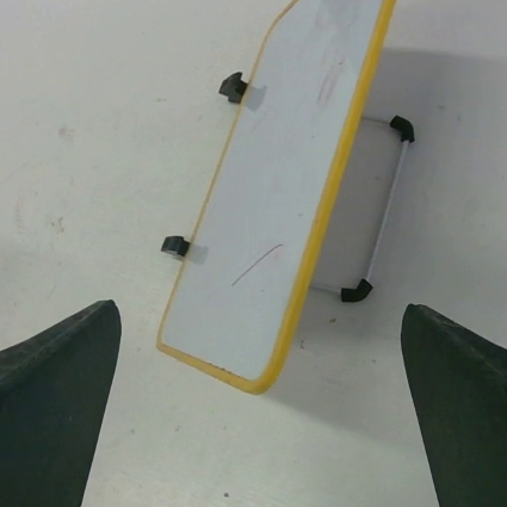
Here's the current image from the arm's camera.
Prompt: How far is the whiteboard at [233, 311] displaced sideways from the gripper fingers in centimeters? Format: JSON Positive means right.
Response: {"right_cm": -1.7}

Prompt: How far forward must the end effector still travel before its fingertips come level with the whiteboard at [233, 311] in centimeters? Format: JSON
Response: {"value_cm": 7.5}

